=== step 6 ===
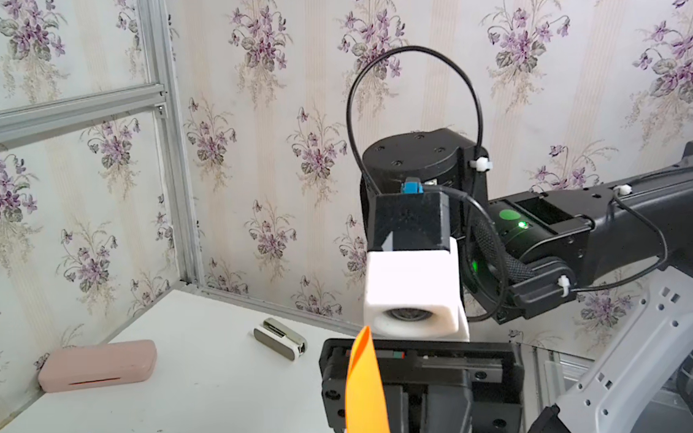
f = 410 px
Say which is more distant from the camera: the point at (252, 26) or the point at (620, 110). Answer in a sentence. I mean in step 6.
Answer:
Between the point at (252, 26) and the point at (620, 110), the greater distance from the camera belongs to the point at (252, 26).
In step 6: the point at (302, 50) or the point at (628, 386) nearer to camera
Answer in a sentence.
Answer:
Depth-wise, of the point at (302, 50) and the point at (628, 386), the nearer is the point at (628, 386).
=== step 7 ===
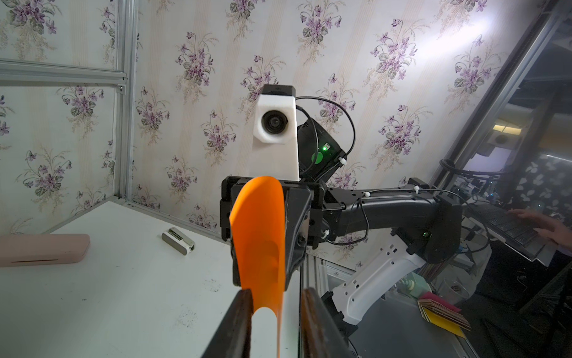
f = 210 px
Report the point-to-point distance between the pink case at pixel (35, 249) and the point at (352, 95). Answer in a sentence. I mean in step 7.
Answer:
The point at (352, 95) lies at a distance from the pink case at pixel (35, 249) of about 0.889 m.
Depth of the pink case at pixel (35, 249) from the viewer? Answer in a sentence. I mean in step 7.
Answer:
The z-distance from the camera to the pink case at pixel (35, 249) is 0.465 m.
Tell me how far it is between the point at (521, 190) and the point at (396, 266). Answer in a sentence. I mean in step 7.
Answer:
The point at (521, 190) and the point at (396, 266) are 0.399 m apart.
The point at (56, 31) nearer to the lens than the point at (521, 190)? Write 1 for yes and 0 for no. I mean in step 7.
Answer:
1
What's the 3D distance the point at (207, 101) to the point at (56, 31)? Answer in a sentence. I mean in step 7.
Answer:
As the crow flies, the point at (207, 101) to the point at (56, 31) is 0.358 m.
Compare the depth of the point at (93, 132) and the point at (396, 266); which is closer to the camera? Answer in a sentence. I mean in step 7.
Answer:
Looking at the point at (93, 132) and the point at (396, 266), what sits nearer the lens is the point at (396, 266).
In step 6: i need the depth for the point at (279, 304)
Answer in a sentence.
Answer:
The picture puts the point at (279, 304) at a depth of 0.974 m.
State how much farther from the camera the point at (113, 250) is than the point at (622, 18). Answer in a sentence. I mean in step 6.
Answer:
The additional distance from the camera to the point at (113, 250), beyond the point at (622, 18), is 0.211 m.
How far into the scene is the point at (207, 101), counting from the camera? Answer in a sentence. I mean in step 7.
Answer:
Relative to the camera, the point at (207, 101) sits at a depth of 0.680 m.
